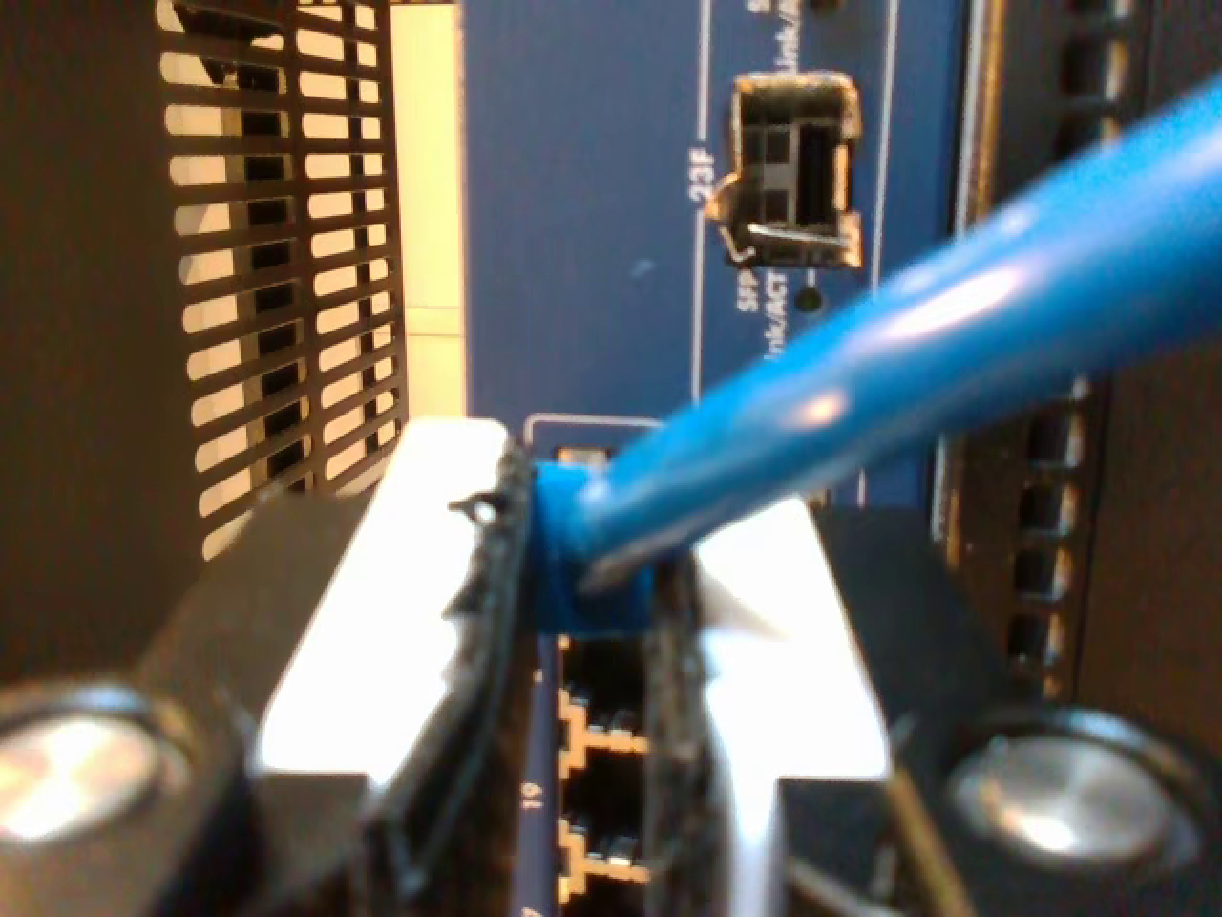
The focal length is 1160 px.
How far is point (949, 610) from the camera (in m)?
0.081
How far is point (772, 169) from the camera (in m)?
0.100
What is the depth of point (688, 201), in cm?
10.2
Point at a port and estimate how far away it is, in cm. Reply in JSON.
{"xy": [783, 209], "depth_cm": 10.0}
